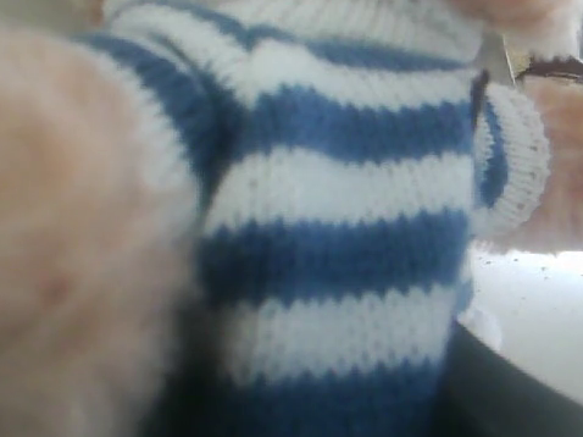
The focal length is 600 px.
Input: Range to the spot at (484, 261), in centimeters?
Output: 36.1 centimeters.
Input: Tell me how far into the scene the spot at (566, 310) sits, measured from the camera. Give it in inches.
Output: 17.6 inches.
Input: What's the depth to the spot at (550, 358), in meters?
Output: 0.428 meters.
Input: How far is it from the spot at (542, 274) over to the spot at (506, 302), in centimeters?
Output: 5.5 centimeters.
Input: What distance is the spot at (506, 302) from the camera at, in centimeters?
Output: 38.2 centimeters.
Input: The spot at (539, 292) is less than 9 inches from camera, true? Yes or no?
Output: No.
